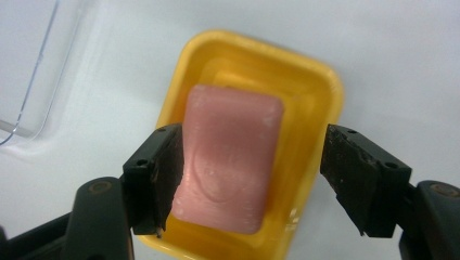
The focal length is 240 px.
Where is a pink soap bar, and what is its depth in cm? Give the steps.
Pixel: (232, 121)
Opposite edges: (212, 226), (238, 90)
Apparent span = sqrt((238 - 212)**2 + (226 - 90)**2) = 138 px
True span ~ 7.5 cm
Depth = focal length * true span / apparent span = 240 * 7.5 / 138 = 13.0 cm
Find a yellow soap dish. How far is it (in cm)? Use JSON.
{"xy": [226, 59], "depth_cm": 14.6}
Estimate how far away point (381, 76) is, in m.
0.16
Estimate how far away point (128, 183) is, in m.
0.07
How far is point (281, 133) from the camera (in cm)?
15.4
